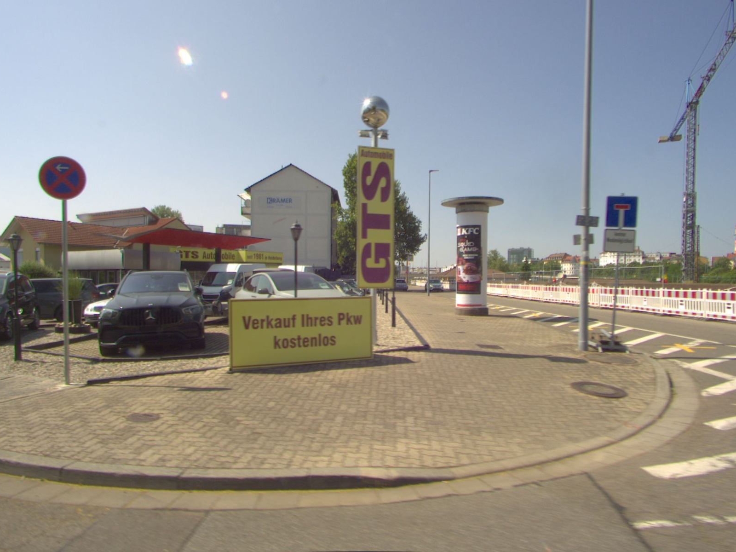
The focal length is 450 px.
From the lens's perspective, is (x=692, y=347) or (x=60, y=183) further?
(x=692, y=347)

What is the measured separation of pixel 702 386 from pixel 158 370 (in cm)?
830

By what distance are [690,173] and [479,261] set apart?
199 feet

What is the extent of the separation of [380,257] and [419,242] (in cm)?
4924

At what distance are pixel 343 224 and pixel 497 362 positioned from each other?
48249 mm

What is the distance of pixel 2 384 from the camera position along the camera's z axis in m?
6.57

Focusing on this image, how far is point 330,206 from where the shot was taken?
187 feet

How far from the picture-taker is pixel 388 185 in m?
8.75

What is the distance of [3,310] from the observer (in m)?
10.5

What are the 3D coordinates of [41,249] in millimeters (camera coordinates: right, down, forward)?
(-27525, -2184, 37814)

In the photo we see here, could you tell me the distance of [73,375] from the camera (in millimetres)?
6976

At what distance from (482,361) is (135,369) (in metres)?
5.69

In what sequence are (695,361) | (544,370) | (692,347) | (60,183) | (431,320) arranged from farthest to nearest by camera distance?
(431,320) → (692,347) → (695,361) → (544,370) → (60,183)

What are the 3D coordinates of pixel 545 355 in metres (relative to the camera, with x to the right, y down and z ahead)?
(3.34, 1.44, 8.51)

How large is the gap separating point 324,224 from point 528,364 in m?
50.6

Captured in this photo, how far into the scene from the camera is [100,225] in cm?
5014

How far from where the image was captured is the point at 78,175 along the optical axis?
6.50 meters

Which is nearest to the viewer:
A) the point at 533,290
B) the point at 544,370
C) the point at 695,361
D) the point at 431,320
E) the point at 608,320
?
the point at 544,370

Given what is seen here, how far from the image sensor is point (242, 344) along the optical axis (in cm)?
705

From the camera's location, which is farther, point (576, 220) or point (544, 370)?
point (576, 220)

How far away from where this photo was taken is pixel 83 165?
665 centimetres

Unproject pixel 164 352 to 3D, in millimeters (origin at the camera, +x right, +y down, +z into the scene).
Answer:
(-4178, 1513, 9227)
